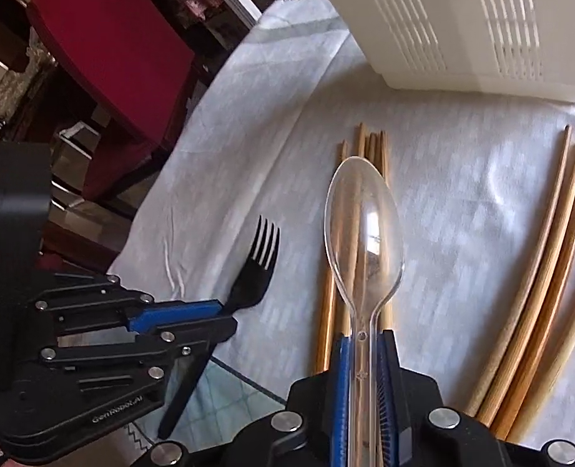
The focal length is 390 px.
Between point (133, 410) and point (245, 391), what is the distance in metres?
0.080

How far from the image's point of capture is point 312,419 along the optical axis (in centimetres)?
8.2

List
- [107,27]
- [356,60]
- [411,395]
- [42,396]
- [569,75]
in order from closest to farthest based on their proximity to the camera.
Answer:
[411,395] → [42,396] → [569,75] → [356,60] → [107,27]

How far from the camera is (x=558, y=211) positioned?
14.3cm

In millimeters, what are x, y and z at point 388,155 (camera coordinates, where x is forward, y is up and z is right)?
(213, 46, 57)

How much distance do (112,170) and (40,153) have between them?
1113 millimetres

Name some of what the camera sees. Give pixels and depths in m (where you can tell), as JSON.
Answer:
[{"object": "clear plastic spoon", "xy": [364, 230]}, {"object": "fork", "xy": [254, 273], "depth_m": 0.228}]

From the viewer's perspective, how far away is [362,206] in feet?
0.417

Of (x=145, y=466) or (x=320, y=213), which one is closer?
(x=145, y=466)

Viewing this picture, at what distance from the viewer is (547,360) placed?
0.126 meters

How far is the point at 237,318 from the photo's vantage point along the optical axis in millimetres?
232

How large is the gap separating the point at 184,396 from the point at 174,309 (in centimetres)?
6.4

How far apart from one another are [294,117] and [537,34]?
0.587 ft

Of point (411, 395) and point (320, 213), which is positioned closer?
point (411, 395)

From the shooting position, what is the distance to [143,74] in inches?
38.83

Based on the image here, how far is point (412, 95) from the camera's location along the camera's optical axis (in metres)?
0.222

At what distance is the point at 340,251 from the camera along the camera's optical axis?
124 millimetres

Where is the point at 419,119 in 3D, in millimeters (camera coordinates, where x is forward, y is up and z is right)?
(211, 69, 76)
